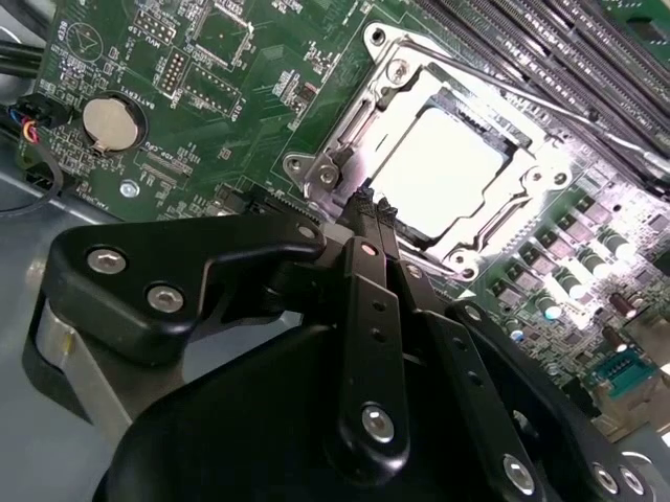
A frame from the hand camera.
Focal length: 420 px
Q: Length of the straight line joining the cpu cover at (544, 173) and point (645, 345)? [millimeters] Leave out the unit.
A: 107
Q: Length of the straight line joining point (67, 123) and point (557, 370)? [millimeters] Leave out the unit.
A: 261
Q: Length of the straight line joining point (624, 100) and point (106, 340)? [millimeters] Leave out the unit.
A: 183
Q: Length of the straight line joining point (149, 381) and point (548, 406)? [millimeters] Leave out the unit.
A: 82
